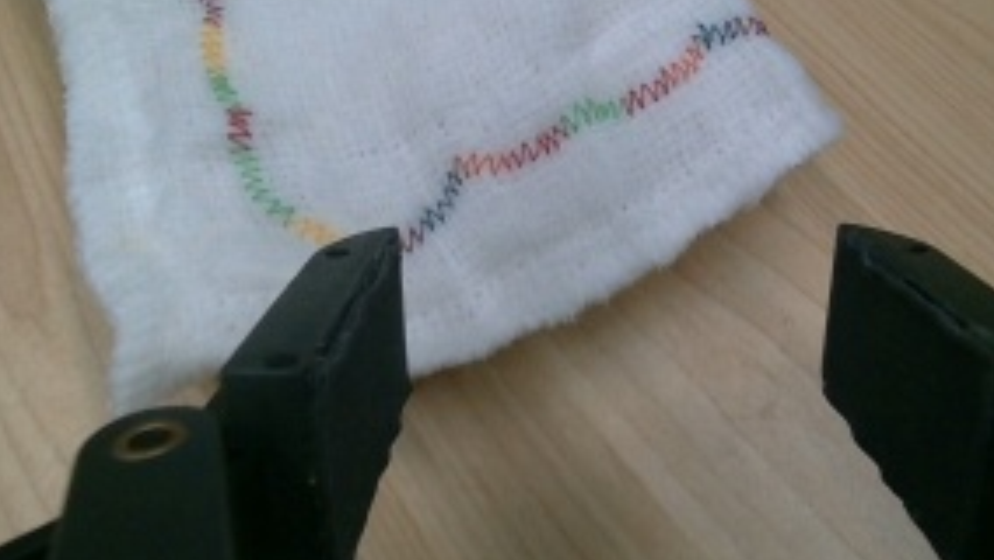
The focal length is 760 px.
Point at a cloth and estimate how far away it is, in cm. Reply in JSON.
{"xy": [407, 68], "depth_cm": 14.3}
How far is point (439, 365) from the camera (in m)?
0.131
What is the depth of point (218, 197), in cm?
12.8
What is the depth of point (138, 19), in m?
0.145
